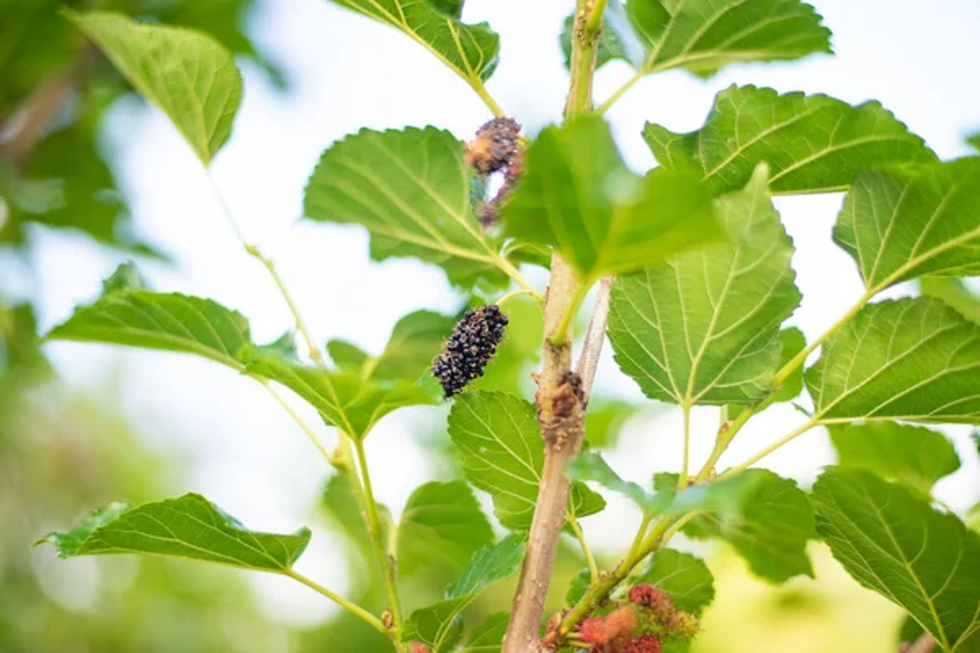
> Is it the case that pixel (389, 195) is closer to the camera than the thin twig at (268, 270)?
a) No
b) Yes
b
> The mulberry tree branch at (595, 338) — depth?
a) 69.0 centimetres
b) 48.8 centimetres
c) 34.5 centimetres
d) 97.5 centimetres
c
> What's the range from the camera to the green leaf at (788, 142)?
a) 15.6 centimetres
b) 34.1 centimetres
b
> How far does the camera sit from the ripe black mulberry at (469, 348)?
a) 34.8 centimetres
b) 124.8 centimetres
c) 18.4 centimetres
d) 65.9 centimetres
a
